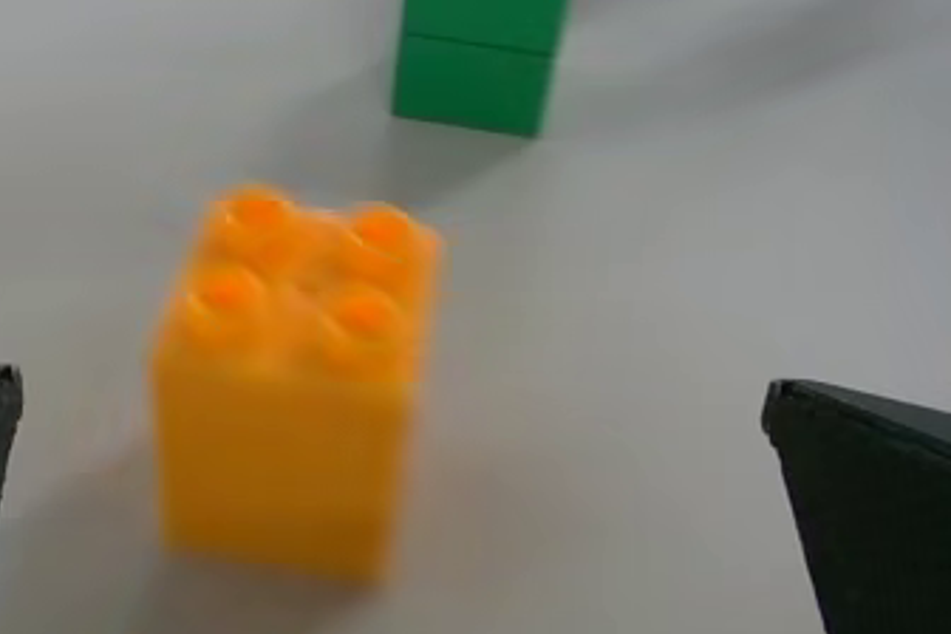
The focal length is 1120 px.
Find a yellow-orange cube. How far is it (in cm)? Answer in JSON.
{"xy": [290, 349], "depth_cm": 13.2}
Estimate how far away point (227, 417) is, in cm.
13.5
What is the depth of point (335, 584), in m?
0.149
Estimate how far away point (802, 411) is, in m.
0.099
